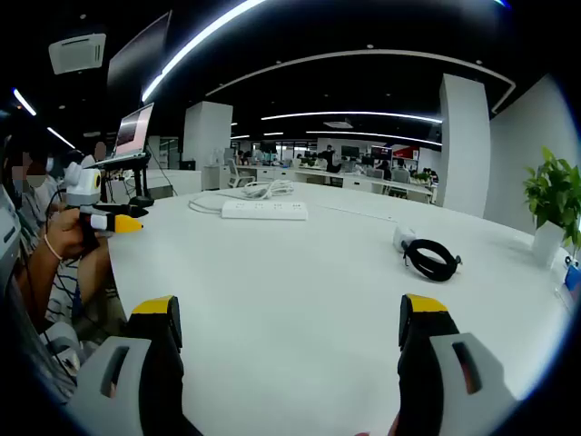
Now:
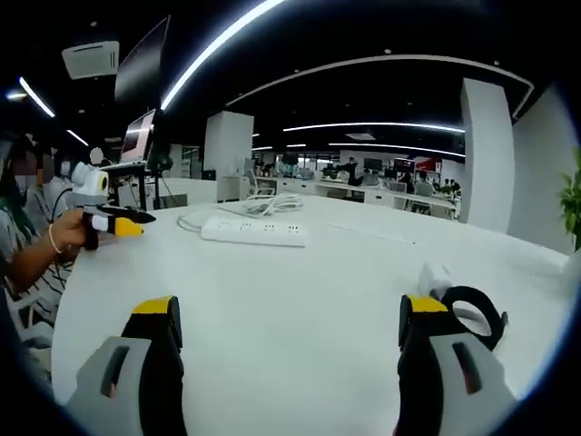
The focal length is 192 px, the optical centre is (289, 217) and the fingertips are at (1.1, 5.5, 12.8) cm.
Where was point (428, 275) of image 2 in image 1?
[399, 233]
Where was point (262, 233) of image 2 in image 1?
[273, 211]
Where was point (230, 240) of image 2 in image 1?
[248, 217]
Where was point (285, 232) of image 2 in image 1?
[291, 209]
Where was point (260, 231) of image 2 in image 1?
[270, 209]
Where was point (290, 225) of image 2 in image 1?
[294, 204]
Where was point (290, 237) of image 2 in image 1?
[296, 213]
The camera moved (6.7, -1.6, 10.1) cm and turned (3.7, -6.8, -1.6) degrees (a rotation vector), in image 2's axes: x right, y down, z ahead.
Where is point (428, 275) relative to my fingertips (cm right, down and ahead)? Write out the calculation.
In image 1: (399, 233)
Lens distortion: too large to triangulate
Depth ≈ 17.5 cm
Right of the camera ≈ 16.5 cm
Down from the camera ≈ 6.9 cm
Offset = (right, down, depth) − fingertips = (16.5, 6.9, 17.5) − (1.1, 5.5, 12.8) = (15.4, 1.4, 4.7) cm
Is that point where the fingertips would close? no
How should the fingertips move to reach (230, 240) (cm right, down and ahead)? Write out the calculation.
In image 1: (248, 217)
Lens distortion: small
Corrected for the turn = (248, 217) rotated by (-3.7, 6.8, 1.6) degrees = (271, 229)
Shift in x = 271 − 230 = 41 px
Pixels from centre = 271 − 289 = -18 px
Depth = (focal length × move right − pixels from centre × move ahead) / shift = (192 × 6.7 − (-18) × 10.1) / 41 = (1286.4 − (-181.8)) / 41 = 1468.2 / 41 = 35.8 cm
Right of the camera ≈ -11.5 cm
Down from the camera ≈ 4.5 cm
Offset = (right, down, depth) − fingertips = (-11.5, 4.5, 35.8) − (1.1, 5.5, 12.8) = (-12.6, -1.0, 23.0) cm
Is that point where the fingertips would close? no
